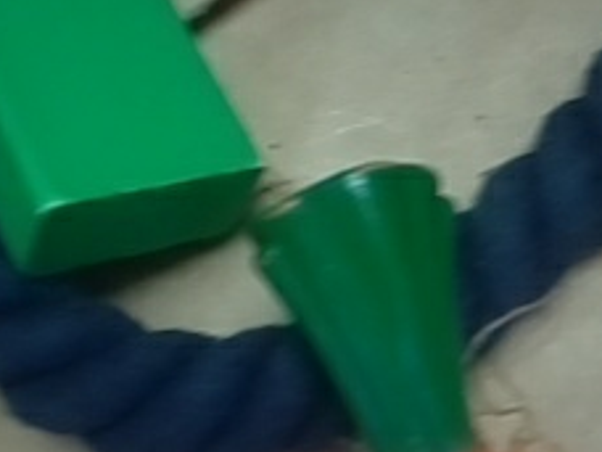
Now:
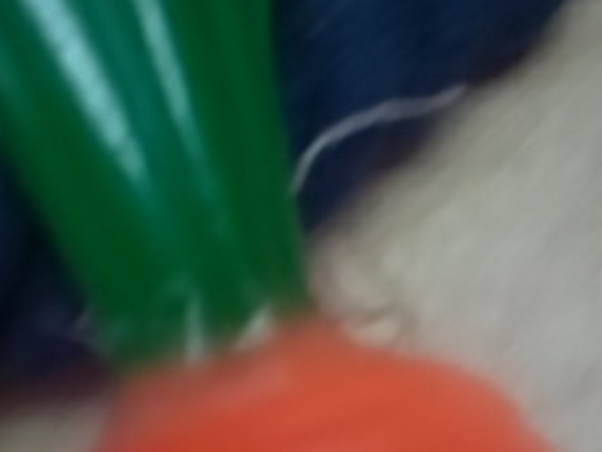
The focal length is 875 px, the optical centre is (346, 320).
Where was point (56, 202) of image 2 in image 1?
[352, 385]
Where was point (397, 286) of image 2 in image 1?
[521, 394]
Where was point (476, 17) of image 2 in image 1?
[573, 239]
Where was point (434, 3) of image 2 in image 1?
[547, 234]
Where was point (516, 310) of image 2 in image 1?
[596, 411]
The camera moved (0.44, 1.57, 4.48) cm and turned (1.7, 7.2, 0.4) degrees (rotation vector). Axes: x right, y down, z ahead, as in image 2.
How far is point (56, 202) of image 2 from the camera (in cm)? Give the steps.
In image 1: (352, 385)
Lens distortion: small
Without the rotation = (352, 385) rotated by (-1.7, -7.2, -0.4) degrees = (242, 412)
Parallax in y = 412 - 202 = 210 px
Pixels from centre = 412 - 320 = 92 px
Depth = (focal length * move down - pixels from centre * move ahead) / parallax = (875 * 1.57 - 92 * 4.48) / 210 = (1373.75 - 412.16) / 210 = 961.59 / 210 = 4.6 cm
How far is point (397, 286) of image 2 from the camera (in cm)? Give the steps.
In image 1: (521, 394)
Lens distortion: small
Without the rotation = (521, 394) rotated by (-1.7, -7.2, -0.4) degrees = (410, 418)
Parallax in y = 418 - 286 = 132 px
Pixels from centre = 418 - 320 = 98 px
Depth = (focal length * move down - pixels from centre * move ahead) / parallax = (875 * 1.57 - 98 * 4.48) / 132 = (1373.75 - 439.04) / 132 = 934.71 / 132 = 7.1 cm
